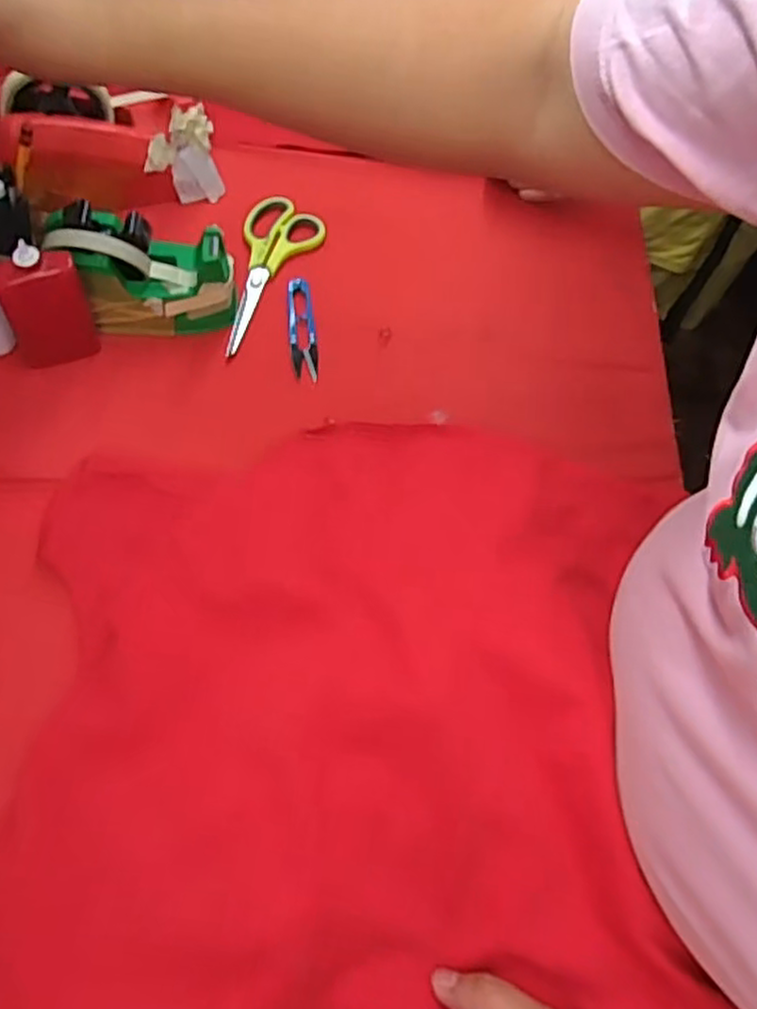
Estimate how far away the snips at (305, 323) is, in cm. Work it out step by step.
Edges: (299, 277), (309, 378)
Real span ≈ 8.9 cm
Span in pixels = sqrt((309 - 299)^2 + (378 - 277)^2) = 101 px
Focal length ≈ 720 px
Distance = focal length * real span / span in pixels = 720 * 8.9 / 101 = 63.4 cm
